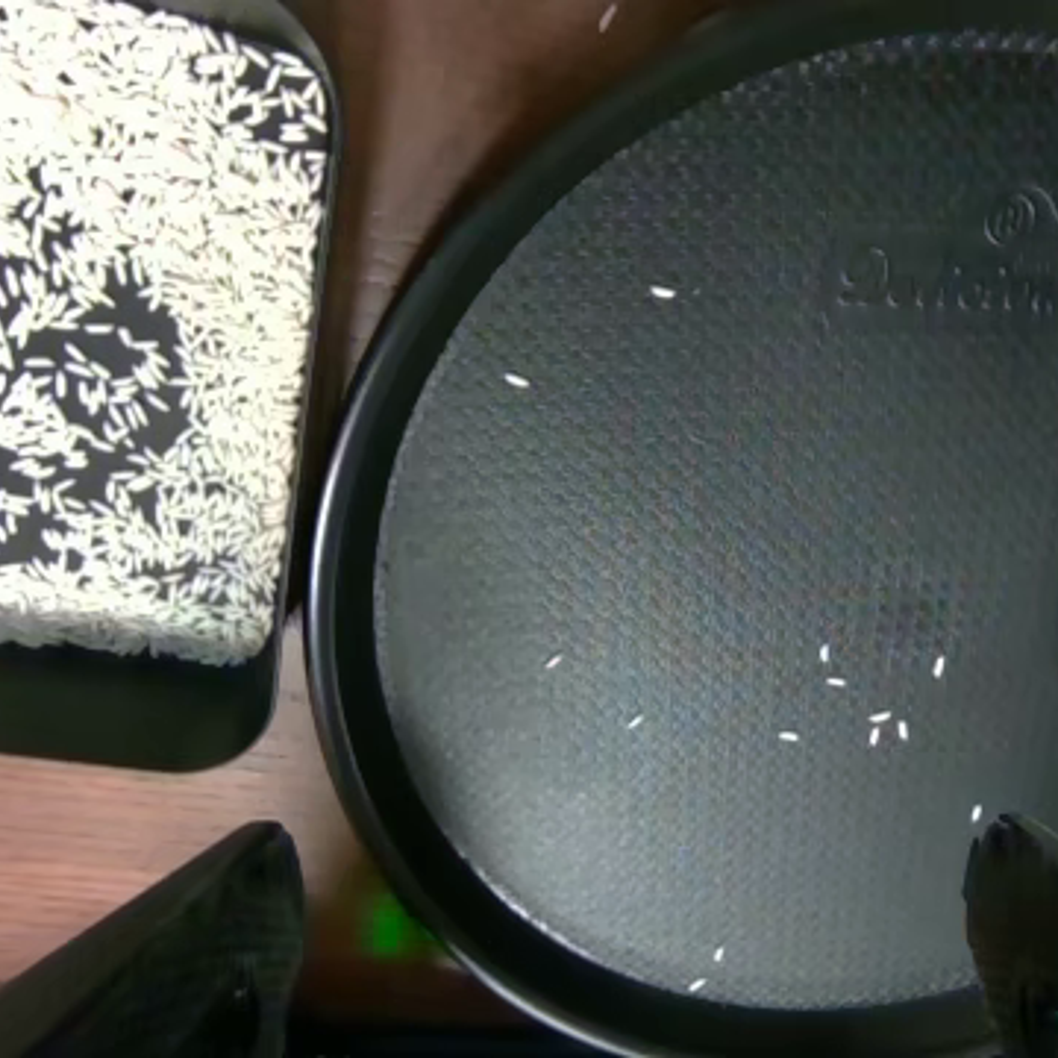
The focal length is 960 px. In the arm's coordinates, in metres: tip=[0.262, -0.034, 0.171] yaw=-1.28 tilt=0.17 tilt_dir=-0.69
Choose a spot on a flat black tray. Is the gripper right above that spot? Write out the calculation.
Flat black tray: at (16, 692)
Where the gripper would land: (542, 425)
Error right in the picture ≈ -0.144 m
Error up in the picture ≈ -0.066 m
Picture right, in the arm's axes = (cos(yaw), sin(yaw)) = (cos(-1.28), sin(-1.28)) = (0.287, -0.958)
Picture up, in the arm's axes = (-sin(yaw), cos(yaw)) = (0.958, 0.287)
Move = error right × picture right + error up × picture up = -0.144 × (0.287, -0.958) + (-0.066) × (0.958, 0.287) = (-0.105, 0.119) m
Goal = tip + move = (0.262, -0.034) + (-0.105, 0.119) = (0.157, 0.085) m
Length of the move = √((-0.105)² + 0.119²) = 0.159 m
Lined up (within 0.02 m)? 0.159 ≥ 0.02, so no
